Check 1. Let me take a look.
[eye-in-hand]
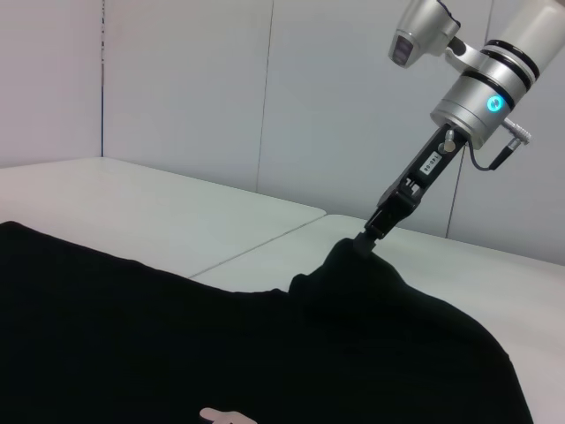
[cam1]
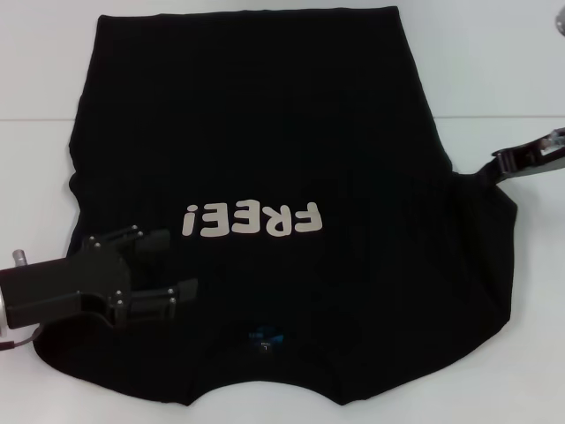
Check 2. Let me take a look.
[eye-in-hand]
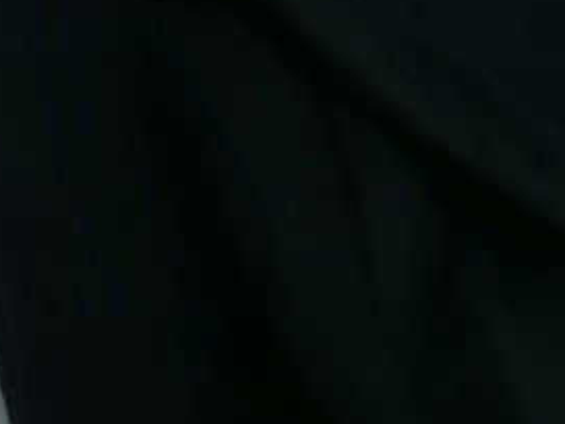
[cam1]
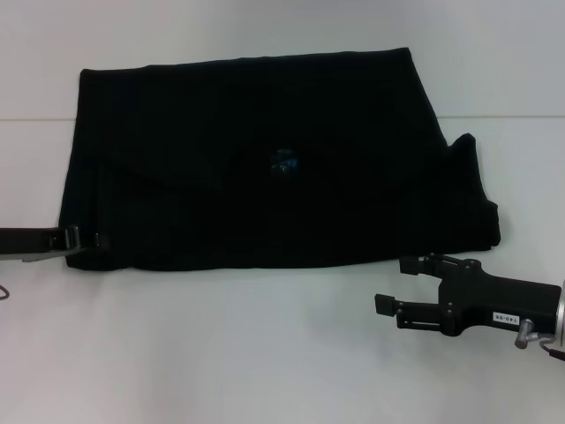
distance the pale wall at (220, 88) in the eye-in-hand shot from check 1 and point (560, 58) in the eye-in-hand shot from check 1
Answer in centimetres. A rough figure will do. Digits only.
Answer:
56
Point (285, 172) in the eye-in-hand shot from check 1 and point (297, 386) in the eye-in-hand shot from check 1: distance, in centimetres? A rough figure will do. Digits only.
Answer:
62
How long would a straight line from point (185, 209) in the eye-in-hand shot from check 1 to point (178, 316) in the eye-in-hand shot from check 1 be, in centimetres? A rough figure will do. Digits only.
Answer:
37
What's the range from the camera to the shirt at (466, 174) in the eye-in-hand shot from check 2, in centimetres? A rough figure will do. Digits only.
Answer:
28
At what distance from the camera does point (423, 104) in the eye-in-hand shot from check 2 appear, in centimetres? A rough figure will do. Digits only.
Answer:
28
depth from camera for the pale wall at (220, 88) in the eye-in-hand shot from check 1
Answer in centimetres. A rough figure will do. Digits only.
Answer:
102
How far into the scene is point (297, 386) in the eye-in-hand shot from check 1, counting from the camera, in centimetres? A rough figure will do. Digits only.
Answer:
42
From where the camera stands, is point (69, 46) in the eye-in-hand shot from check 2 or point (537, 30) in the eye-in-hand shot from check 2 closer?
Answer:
point (69, 46) in the eye-in-hand shot from check 2
